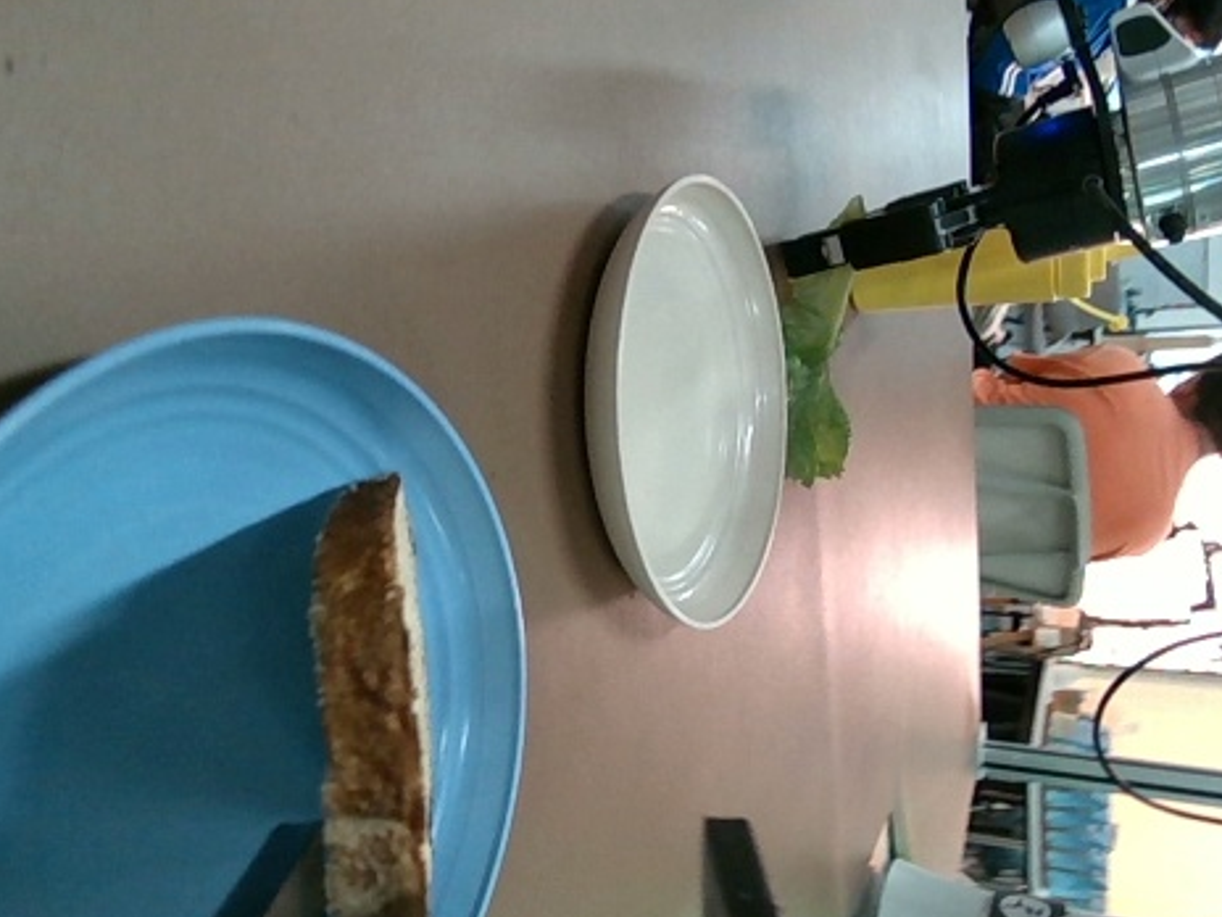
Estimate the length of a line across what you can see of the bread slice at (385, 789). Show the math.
Actual size ≈ 1.6 cm
Edge pixels: (324, 792), (429, 788)
Size in pixels = √((429 - 324)² + (792 - 788)²) = 105 px
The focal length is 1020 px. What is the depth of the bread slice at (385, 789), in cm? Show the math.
Depth = focal length × actual size / size in pixels = 1020 × 1.6 / 105 = 15.5 cm
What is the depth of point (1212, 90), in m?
0.468
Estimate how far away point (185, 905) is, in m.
0.225
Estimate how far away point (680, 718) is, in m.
0.499
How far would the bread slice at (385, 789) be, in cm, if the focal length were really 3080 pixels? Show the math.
Depth = focal length × actual size / size in pixels = 3080 × 1.6 / 105 = 46.9 cm
